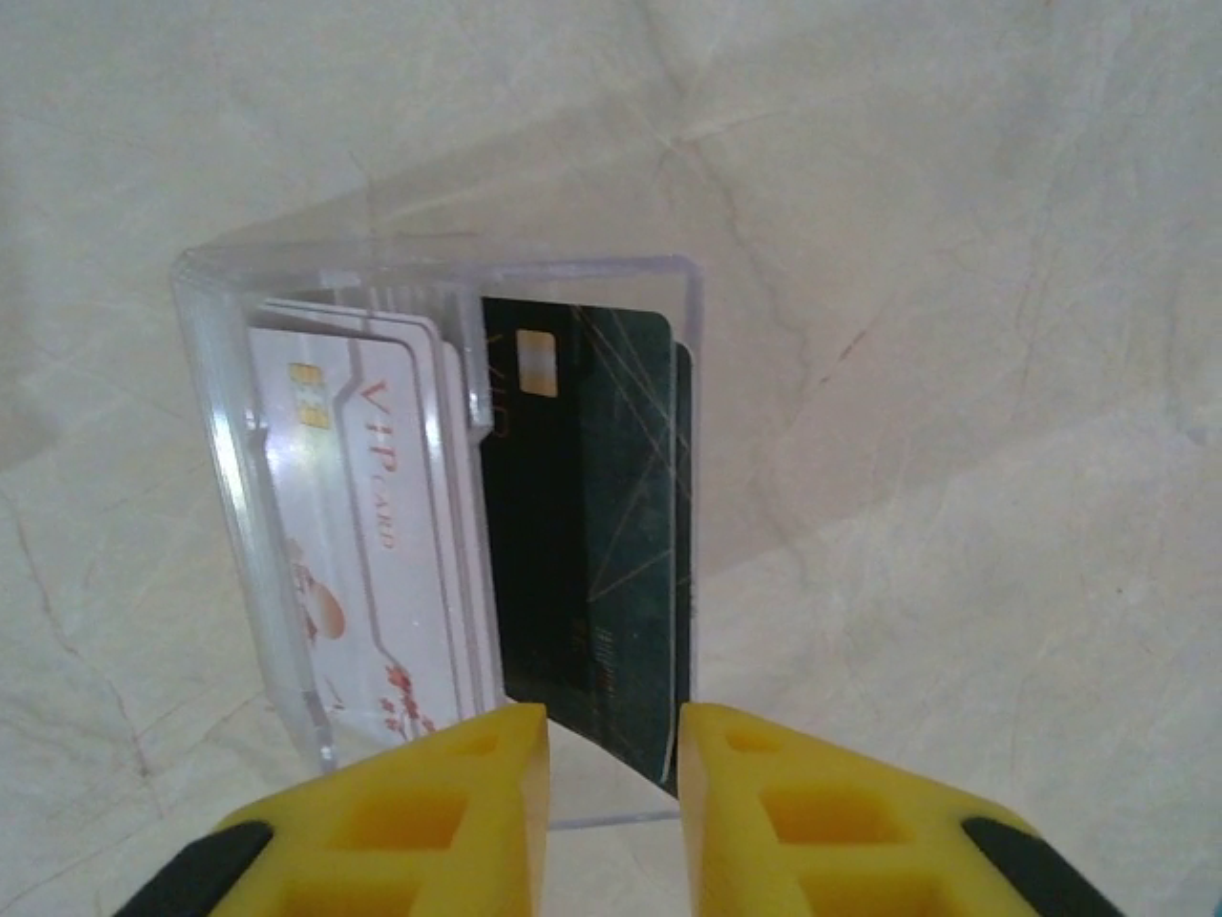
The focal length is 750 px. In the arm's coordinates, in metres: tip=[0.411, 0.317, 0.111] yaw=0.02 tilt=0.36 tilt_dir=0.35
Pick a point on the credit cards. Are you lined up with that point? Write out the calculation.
Credit cards: at (480, 537)
Where the gripper would land: (524, 572)
Offset right in the picture ~ -0.009 m
Offset up in the picture ~ 0.012 m
Picture right, in the arm's axes = (cos(yaw), sin(yaw)) = (cos(0.02), sin(0.02)) = (1.000, 0.020)
Picture up, in the arm's axes = (-sin(yaw), cos(yaw)) = (-0.020, 1.000)
Move = offset right * picture right + offset up * picture up = -0.009 * (1.000, 0.020) + 0.012 * (-0.020, 1.000) = (-0.009, 0.012) m
Goal = tip + move = (0.411, 0.317) + (-0.009, 0.012) = (0.402, 0.329) m
Distance to move = sqrt((-0.009)**2 + 0.012**2) = 0.015 m
Lined up (within 0.02 m)? 0.015 < 0.02, so yes
